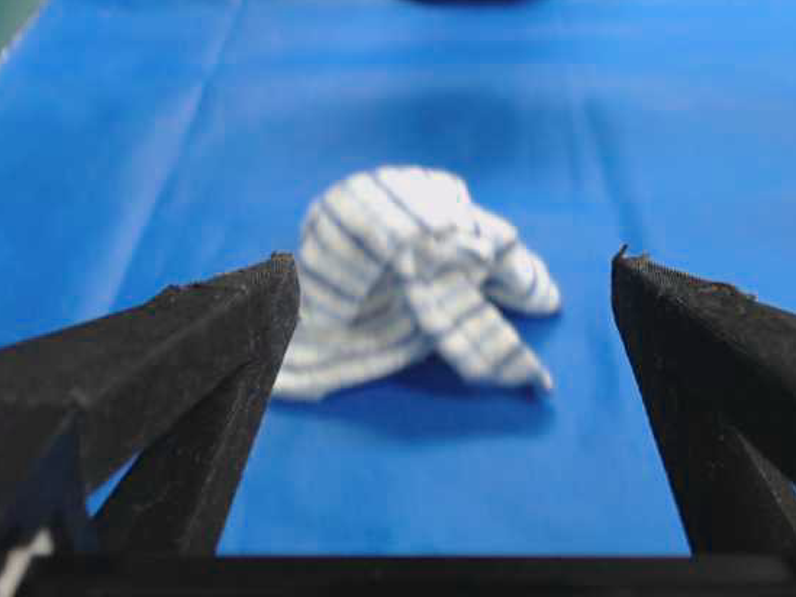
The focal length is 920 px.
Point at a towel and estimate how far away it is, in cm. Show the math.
Pixel: (403, 262)
Opposite edges: (416, 167), (416, 361)
Size in the image = 361 − 167 = 194 px
Actual size ≈ 9.9 cm
Distance = focal length × actual size ÷ size in the image = 920 × 9.9 ÷ 194 = 46.9 cm
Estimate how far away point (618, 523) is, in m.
0.38
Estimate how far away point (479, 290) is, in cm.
45.2
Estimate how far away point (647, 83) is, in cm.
64.5
